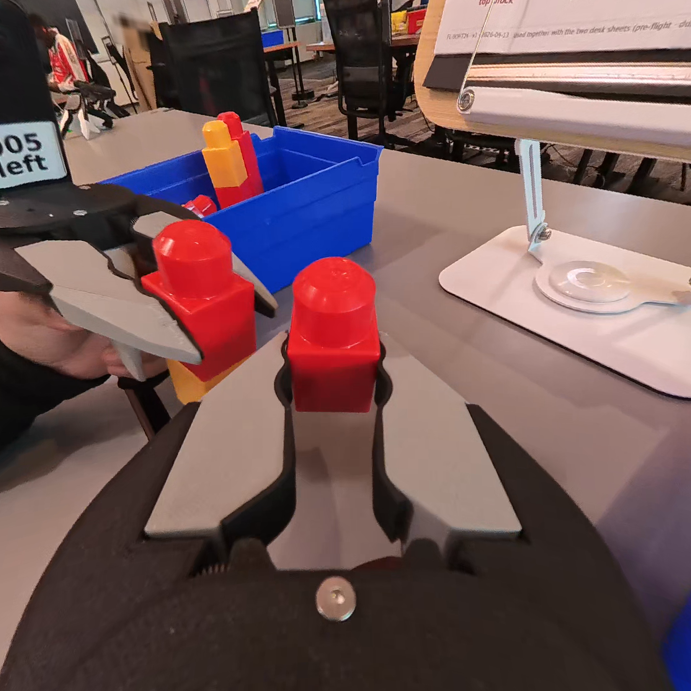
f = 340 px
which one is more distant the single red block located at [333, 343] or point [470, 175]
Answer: The farther one is point [470, 175].
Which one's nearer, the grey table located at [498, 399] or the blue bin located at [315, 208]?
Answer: The grey table is closer to the camera.
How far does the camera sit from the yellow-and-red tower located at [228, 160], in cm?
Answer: Its depth is about 36.9 cm.
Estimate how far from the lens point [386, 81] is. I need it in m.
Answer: It's 2.340 m away.
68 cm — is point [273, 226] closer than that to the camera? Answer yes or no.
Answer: Yes.
